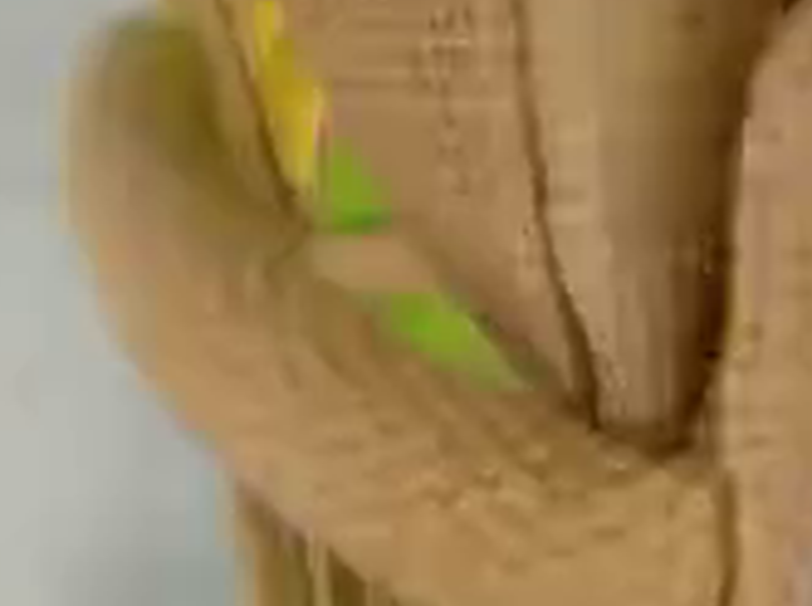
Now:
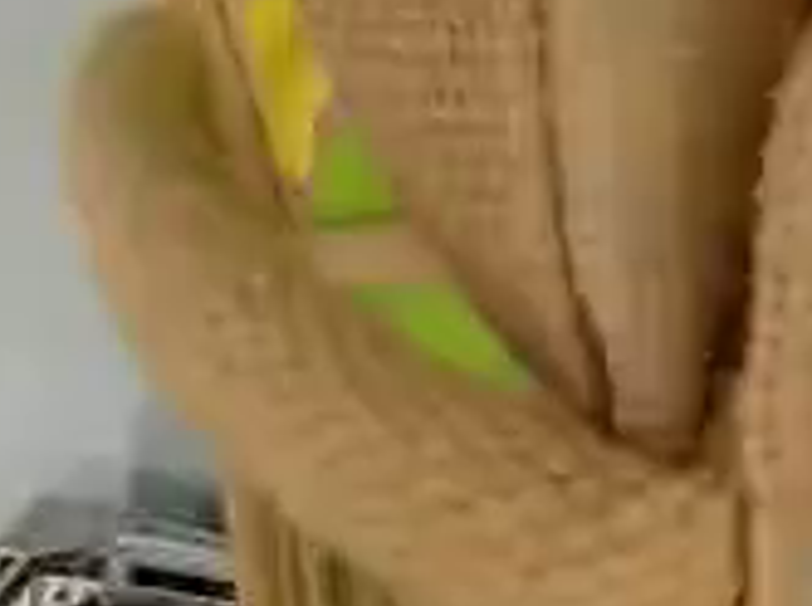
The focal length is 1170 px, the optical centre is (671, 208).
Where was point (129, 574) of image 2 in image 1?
out of view
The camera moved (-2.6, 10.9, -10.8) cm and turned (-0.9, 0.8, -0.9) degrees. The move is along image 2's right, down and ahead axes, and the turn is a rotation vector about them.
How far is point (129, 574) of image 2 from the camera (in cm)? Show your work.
In image 1: out of view, so can't triangulate
Estimated depth ≈ 67.5 cm
